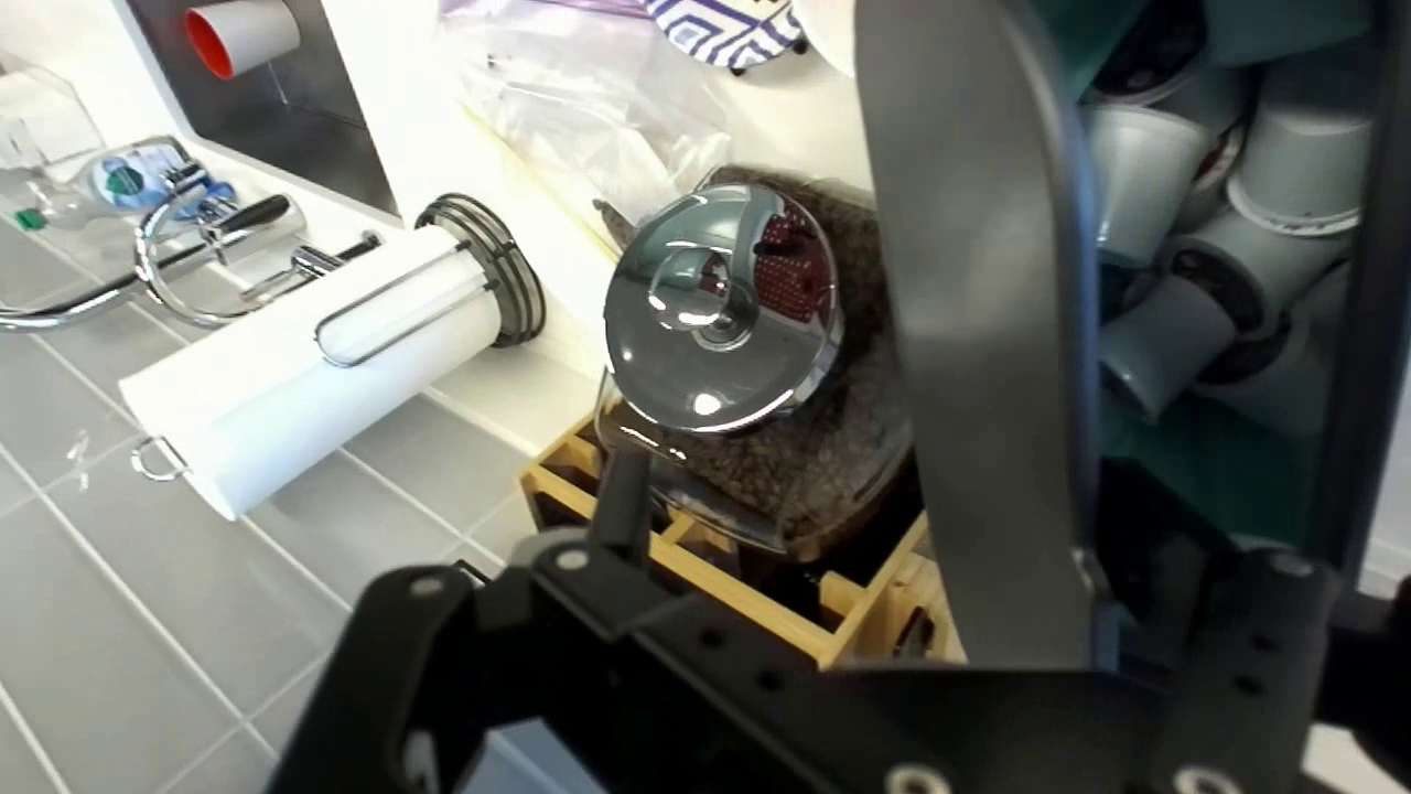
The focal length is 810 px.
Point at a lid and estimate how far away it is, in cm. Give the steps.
Position in the image: (722, 318)
Endpoints: (707, 189), (735, 427)
Apparent size = sqrt((735 - 707)^2 + (427 - 189)^2) = 240 px
Actual size ≈ 12.3 cm
Depth = focal length * actual size / apparent size = 810 * 12.3 / 240 = 41.5 cm
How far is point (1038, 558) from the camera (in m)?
0.165
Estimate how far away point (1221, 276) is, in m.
0.297
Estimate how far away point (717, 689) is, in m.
0.083
